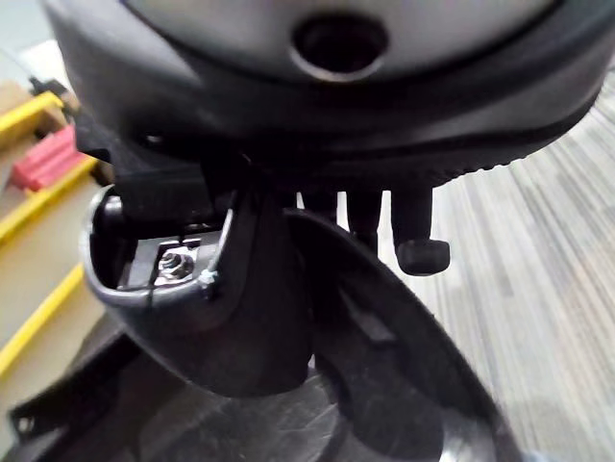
How far is the spot at pixel column 368, row 143 from where the picture was taken?
2.5 inches
Depth to the spot at pixel column 85, row 241, please.
2.4 inches
Measured from the camera, is the spot at pixel column 369, row 269 farther than the spot at pixel column 248, row 84?
yep
Which is at a greater distance from the camera, the spot at pixel column 492, row 136 or the spot at pixel column 358, row 269?
the spot at pixel column 358, row 269
From the spot at pixel column 248, row 84, how far is the spot at pixel column 85, row 241?
1.9 inches
